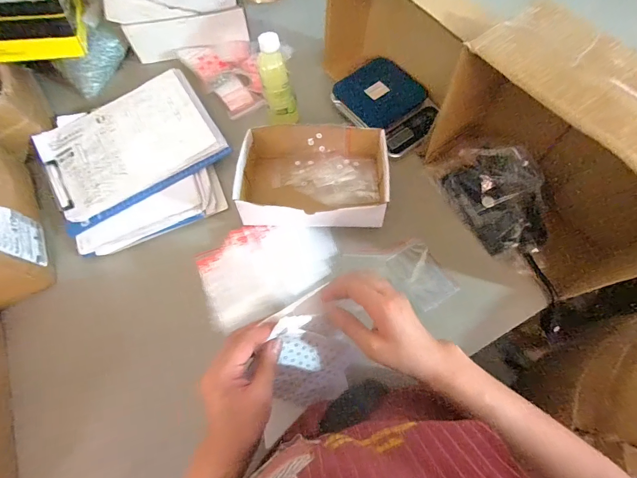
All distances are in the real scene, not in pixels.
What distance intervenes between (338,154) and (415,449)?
465mm

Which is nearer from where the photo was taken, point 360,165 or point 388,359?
point 388,359

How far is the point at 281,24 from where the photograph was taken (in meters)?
0.760

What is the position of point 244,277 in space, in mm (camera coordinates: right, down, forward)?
(-116, 60, 515)

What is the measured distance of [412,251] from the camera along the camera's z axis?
1.754ft

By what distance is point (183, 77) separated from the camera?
2.096ft

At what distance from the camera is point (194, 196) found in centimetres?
57.7

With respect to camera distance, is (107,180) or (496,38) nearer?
(496,38)

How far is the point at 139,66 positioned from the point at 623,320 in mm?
1038

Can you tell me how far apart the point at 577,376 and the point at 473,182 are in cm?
34.9

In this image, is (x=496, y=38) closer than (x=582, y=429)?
Yes

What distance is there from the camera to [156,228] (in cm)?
57.0

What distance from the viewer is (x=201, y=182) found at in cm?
58.7

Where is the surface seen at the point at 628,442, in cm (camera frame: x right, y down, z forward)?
(39.7, 26.0, 42.0)

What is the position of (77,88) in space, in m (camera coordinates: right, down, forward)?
(-0.508, -0.317, 0.692)

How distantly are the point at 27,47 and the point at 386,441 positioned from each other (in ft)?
2.621

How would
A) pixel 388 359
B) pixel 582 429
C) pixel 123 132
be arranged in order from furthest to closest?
pixel 123 132 > pixel 582 429 > pixel 388 359

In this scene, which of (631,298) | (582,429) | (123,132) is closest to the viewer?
(582,429)

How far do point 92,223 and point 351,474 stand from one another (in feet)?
1.795

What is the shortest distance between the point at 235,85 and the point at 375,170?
1.162ft

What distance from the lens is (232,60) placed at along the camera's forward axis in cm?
70.1

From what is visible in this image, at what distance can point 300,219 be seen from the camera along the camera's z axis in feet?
1.754

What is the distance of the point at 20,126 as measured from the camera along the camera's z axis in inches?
22.93
